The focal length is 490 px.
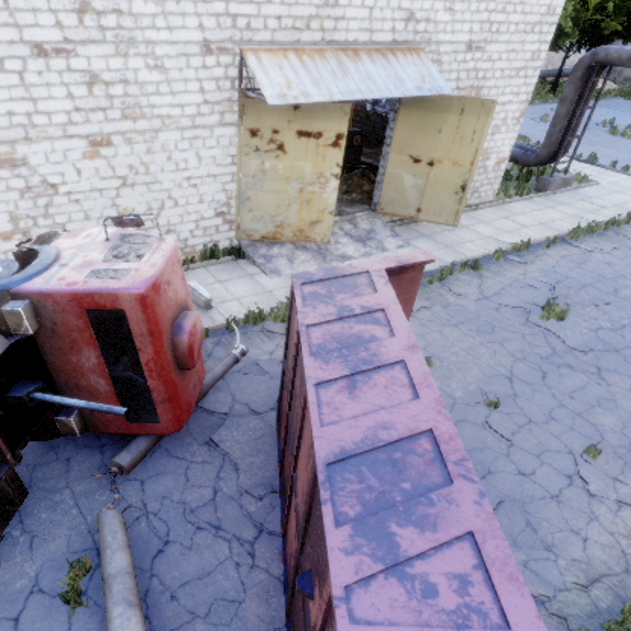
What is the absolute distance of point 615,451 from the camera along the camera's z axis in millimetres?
9699

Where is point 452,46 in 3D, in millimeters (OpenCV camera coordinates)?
(3998, -8073, 16387)

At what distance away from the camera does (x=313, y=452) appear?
4851 millimetres

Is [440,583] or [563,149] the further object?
[563,149]

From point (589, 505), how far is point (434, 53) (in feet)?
43.9

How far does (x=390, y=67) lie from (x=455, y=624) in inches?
557

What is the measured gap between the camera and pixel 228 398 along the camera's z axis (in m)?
9.40

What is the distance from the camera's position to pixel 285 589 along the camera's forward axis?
626cm

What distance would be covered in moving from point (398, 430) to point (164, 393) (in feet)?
13.2

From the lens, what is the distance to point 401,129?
16.5m

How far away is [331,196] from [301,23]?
14.0 feet

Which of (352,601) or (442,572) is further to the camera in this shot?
(442,572)

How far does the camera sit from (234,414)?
9.10 metres

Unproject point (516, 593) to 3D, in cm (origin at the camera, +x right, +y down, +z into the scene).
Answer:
(145, 205, 361)

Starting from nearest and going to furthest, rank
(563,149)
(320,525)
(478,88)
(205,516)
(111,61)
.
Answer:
1. (320,525)
2. (205,516)
3. (111,61)
4. (478,88)
5. (563,149)

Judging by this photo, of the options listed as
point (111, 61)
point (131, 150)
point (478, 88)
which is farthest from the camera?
point (478, 88)

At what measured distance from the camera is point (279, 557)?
22.2 feet

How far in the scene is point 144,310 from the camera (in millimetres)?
6609

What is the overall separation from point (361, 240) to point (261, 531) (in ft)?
36.8

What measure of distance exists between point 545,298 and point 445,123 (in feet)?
20.0

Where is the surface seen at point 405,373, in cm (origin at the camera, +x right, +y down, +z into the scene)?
(100, 70, 576)

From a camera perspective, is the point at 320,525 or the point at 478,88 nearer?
the point at 320,525

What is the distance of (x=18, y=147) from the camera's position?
10.2 m
